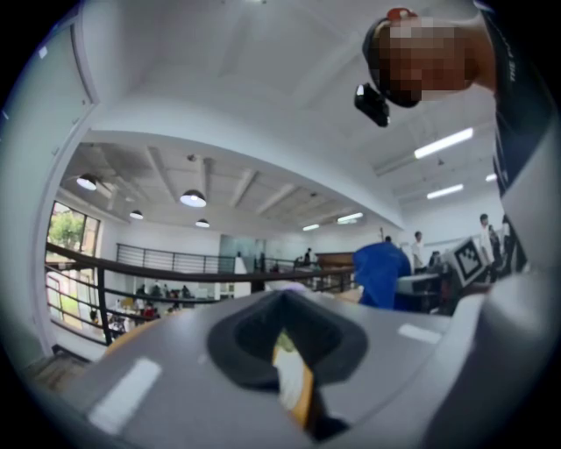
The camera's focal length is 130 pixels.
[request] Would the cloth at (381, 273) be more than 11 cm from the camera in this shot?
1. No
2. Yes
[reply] 2.
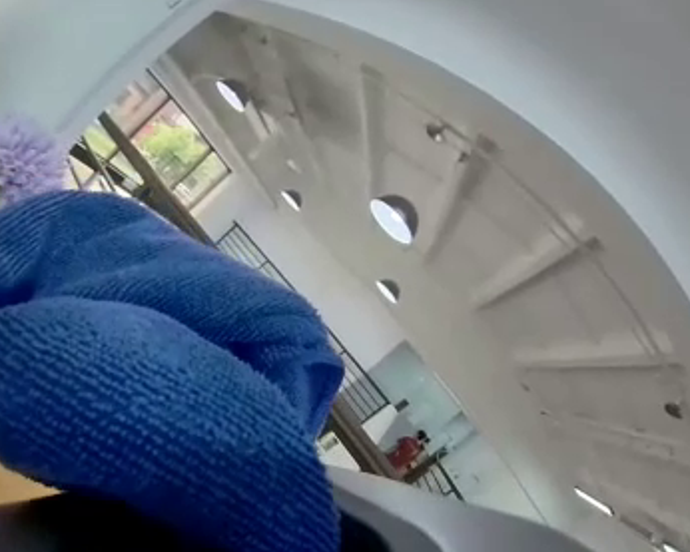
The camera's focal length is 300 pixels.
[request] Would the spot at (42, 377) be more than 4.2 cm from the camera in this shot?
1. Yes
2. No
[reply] 1.
